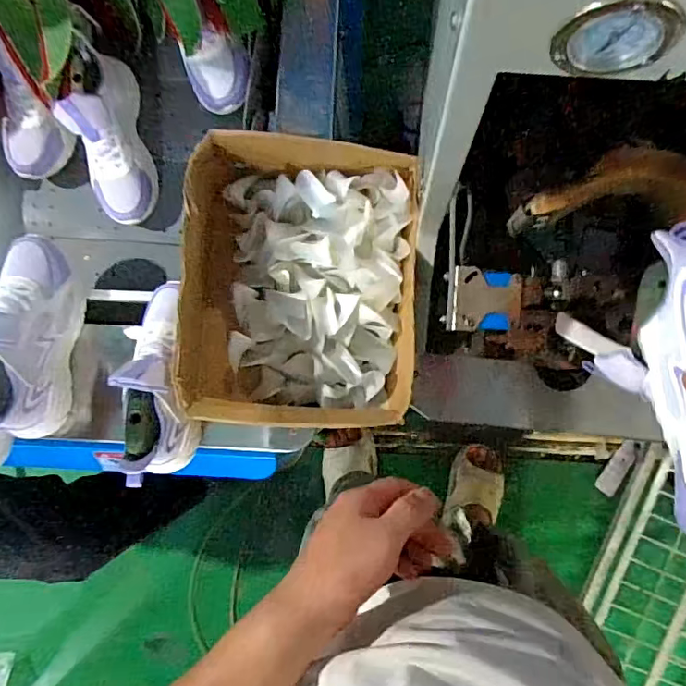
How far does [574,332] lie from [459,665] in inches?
12.17

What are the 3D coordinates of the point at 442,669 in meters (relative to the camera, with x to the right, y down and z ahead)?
(0.064, 0.211, 0.331)

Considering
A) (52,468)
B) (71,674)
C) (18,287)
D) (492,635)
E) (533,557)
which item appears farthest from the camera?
(71,674)

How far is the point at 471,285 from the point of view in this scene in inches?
18.47

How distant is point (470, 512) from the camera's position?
51.22 inches

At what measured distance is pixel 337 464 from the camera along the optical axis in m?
1.346

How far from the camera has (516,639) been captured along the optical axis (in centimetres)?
35.7

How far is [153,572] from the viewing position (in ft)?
5.054

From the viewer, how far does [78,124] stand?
67.8cm

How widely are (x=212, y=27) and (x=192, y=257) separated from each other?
0.335 metres

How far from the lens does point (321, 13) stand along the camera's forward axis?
2.448 ft

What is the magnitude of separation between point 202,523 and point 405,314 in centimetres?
107.1

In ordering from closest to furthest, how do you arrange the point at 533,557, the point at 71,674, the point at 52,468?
1. the point at 52,468
2. the point at 533,557
3. the point at 71,674

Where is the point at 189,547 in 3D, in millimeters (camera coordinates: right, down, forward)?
(-417, 556, 1412)

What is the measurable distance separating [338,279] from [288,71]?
31.7 cm

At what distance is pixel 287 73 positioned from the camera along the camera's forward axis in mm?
732

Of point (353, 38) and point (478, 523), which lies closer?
point (353, 38)

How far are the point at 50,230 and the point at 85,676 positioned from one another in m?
1.317

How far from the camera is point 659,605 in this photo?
3.472 feet

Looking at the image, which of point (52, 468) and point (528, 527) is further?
point (528, 527)

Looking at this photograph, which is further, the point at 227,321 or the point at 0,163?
the point at 0,163

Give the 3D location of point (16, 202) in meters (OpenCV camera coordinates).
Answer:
(-0.479, -0.205, 0.779)

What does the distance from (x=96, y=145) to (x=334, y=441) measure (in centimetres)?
88.2
